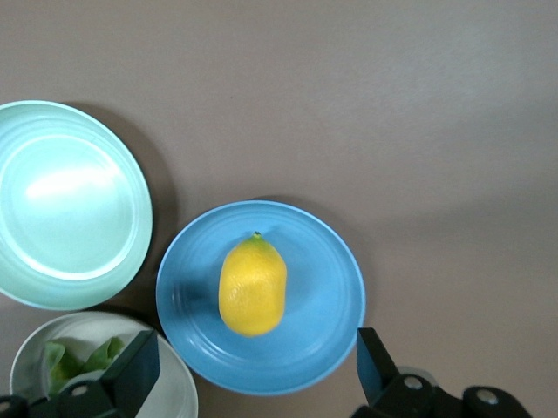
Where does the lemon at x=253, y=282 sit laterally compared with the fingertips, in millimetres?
Left by 11 mm.

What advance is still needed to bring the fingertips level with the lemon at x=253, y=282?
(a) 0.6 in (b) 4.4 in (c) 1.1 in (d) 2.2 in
b

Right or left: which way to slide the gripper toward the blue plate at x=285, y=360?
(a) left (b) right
b

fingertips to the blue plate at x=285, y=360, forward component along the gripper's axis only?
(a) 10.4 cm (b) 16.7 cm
b

